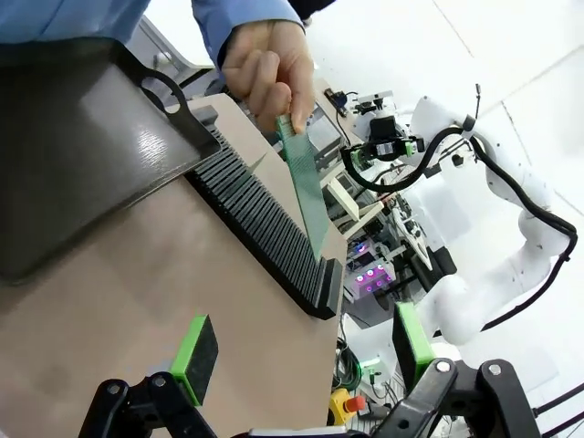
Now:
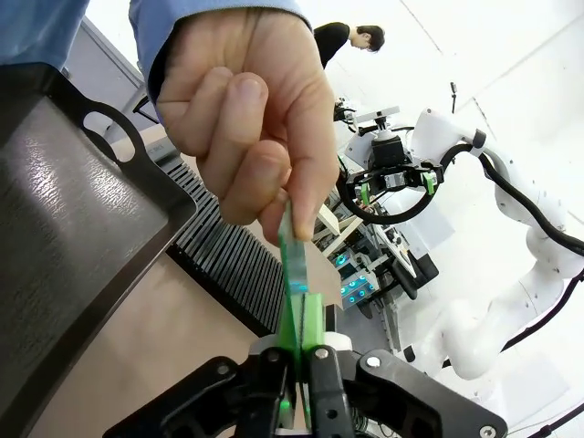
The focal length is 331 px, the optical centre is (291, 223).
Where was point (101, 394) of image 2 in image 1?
[137, 273]
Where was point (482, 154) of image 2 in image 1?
[472, 137]
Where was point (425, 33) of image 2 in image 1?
[456, 34]
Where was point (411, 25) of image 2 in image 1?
[443, 25]
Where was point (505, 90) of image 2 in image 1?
[532, 95]
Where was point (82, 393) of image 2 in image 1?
[124, 269]
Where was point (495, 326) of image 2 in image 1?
[482, 296]
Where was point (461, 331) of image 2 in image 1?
[451, 299]
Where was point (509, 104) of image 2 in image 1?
[536, 109]
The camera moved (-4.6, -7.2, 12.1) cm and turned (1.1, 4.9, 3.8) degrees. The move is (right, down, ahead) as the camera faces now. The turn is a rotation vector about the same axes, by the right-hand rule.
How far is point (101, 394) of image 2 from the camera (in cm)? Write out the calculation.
Match in image 1: (137, 273)
Lens distortion: too large to triangulate
Estimated depth ≈ 23.5 cm
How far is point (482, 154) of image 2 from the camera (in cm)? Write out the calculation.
Match in image 1: (472, 137)
Lens distortion: too large to triangulate
Estimated depth ≈ 60.1 cm
